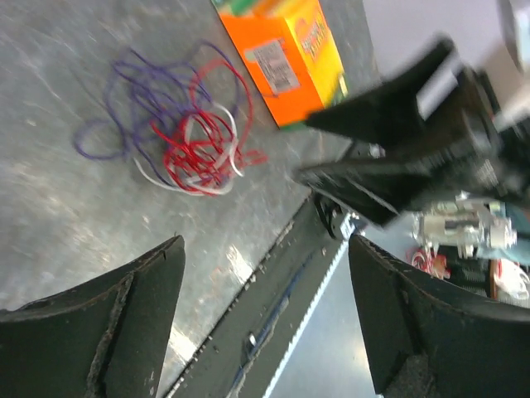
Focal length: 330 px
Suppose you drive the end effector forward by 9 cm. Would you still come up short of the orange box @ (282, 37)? Yes
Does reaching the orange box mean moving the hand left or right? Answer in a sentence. The lateral correction needed for the orange box is to the right.
